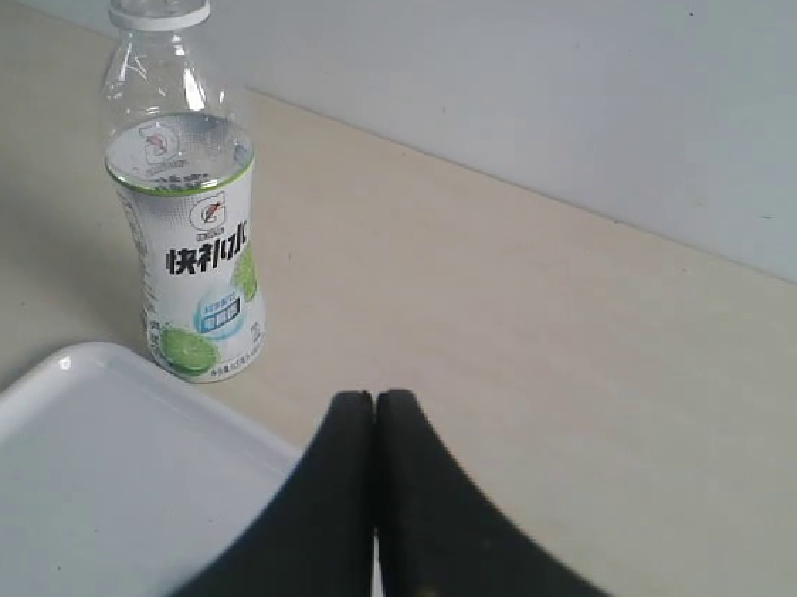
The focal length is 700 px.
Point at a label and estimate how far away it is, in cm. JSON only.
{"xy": [204, 312], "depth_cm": 35.7}
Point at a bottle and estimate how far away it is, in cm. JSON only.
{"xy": [179, 149], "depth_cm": 28.4}
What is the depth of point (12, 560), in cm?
32.0
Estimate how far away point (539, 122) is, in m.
0.537
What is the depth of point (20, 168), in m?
0.533
